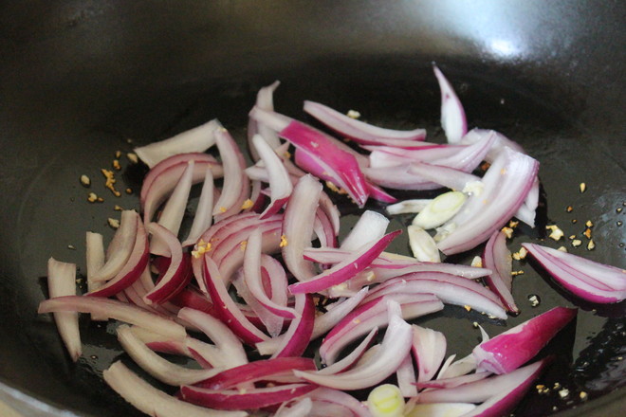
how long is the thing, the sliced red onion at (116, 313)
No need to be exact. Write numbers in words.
Six centimetres.
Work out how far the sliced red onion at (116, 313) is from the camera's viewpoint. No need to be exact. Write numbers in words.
Forty centimetres.
